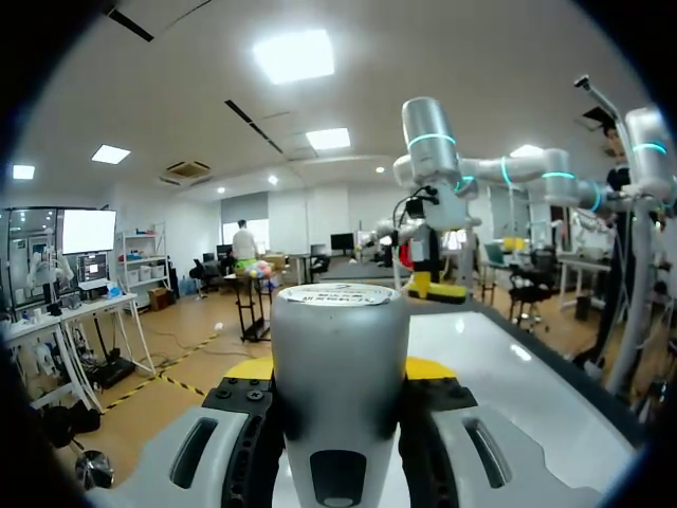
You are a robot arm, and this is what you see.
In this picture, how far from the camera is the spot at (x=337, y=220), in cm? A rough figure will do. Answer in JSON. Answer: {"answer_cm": 484}
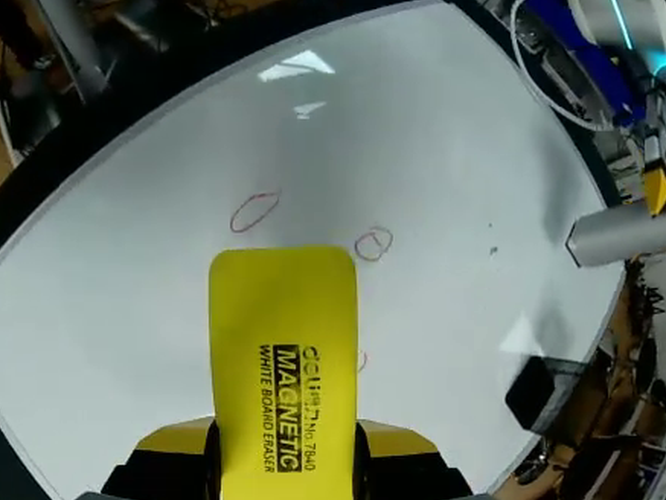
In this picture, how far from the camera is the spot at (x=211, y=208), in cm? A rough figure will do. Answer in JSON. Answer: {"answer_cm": 27}
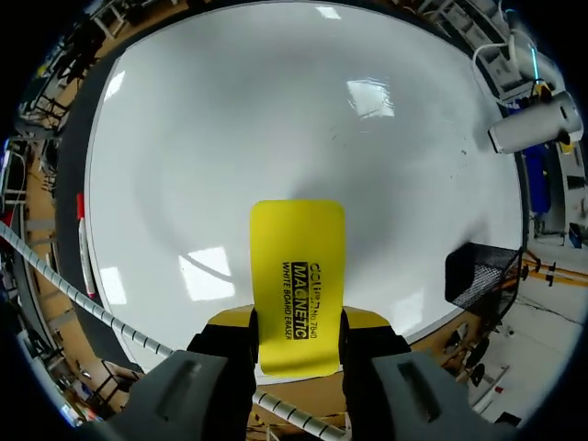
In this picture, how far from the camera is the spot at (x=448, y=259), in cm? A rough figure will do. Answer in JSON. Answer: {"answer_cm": 20}
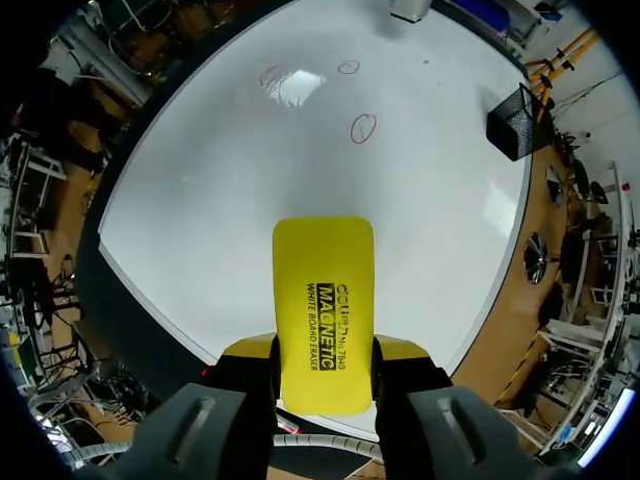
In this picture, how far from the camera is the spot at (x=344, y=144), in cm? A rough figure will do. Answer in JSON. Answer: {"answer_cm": 24}
